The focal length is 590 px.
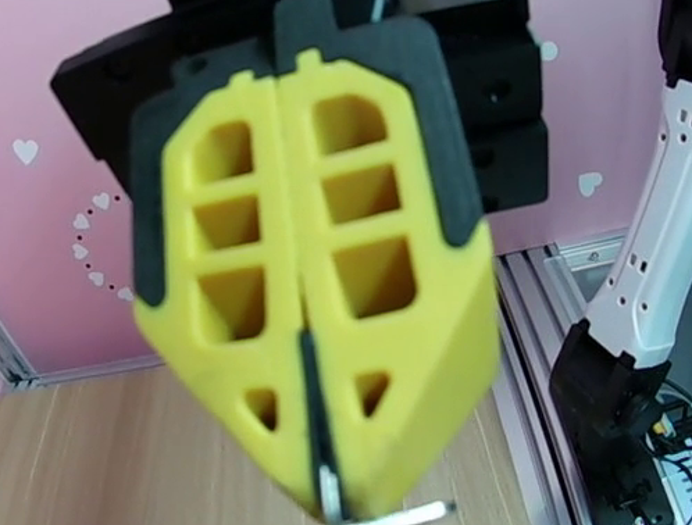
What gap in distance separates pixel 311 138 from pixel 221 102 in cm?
1.7

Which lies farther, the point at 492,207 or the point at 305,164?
the point at 492,207

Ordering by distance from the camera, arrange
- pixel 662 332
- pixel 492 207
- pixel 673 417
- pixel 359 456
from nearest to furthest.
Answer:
pixel 359 456 < pixel 492 207 < pixel 662 332 < pixel 673 417

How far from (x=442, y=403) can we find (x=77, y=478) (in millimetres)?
644

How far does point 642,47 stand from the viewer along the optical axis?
0.576 m

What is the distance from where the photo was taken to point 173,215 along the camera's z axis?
0.084 meters

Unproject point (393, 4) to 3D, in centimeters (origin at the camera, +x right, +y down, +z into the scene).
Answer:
(1.0, -5.3, 11.2)

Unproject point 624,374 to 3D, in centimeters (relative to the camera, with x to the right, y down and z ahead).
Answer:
(19.9, 7.9, 37.5)

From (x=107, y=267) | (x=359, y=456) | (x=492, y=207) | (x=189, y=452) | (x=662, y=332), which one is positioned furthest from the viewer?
(x=107, y=267)

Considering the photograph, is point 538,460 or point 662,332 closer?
point 662,332

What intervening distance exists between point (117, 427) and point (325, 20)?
65.7 cm

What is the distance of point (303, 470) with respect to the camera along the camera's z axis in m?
0.069

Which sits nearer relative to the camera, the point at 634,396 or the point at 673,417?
the point at 634,396

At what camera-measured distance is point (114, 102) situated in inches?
4.41

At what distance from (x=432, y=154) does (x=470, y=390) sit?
1.34 inches

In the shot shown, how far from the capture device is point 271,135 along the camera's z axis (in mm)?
85

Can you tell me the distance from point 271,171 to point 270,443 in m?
0.038

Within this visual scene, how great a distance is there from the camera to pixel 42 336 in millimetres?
788

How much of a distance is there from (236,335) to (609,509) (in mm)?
451

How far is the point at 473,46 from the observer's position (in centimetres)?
11.7

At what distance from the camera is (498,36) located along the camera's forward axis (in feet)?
0.386

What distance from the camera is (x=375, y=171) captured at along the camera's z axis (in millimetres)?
81

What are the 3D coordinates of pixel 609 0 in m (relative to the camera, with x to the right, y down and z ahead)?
(0.293, -0.290, 0.546)
